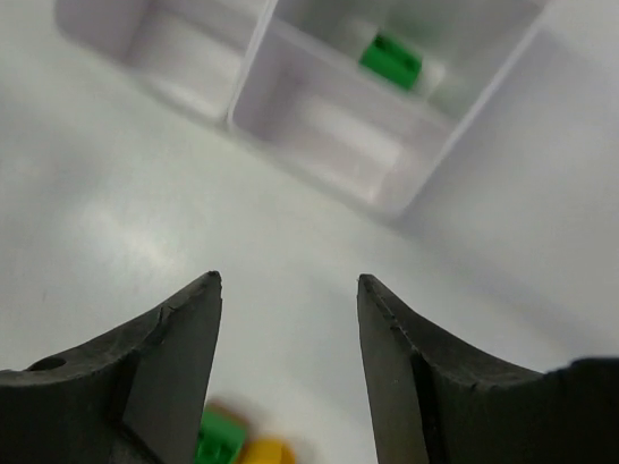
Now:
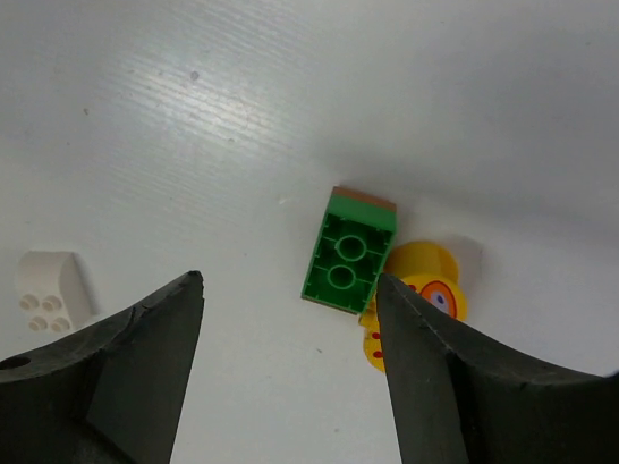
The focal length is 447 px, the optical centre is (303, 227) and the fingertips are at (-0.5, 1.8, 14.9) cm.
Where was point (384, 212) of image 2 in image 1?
[238, 428]
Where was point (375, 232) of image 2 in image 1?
[227, 444]
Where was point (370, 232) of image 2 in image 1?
[223, 443]
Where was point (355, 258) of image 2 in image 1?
[210, 460]
